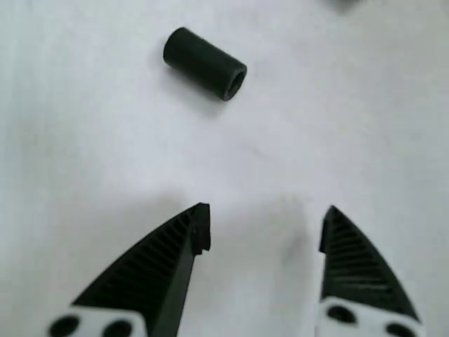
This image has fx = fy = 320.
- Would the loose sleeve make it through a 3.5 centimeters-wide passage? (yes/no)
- yes
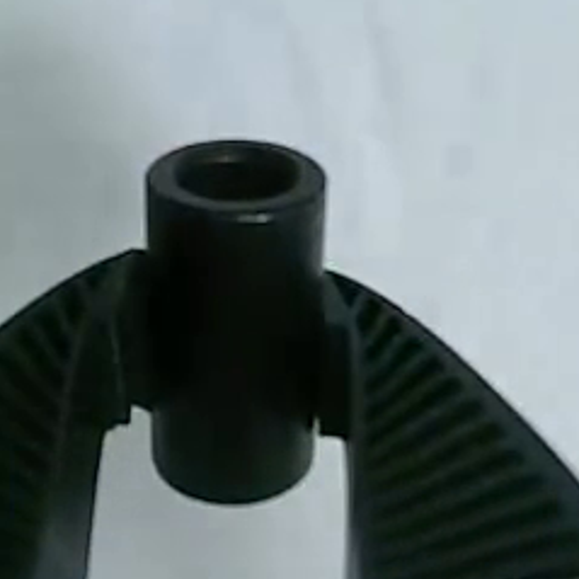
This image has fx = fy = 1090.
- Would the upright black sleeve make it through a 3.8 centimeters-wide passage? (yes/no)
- yes
